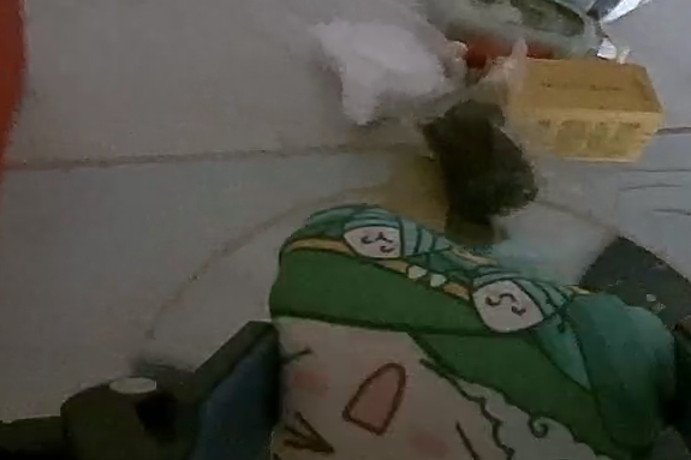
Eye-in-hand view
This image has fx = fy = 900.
<question>Set the gripper width for the yellow container: how wide is it? A rough figure will do.</question>
<answer>0.04 m</answer>
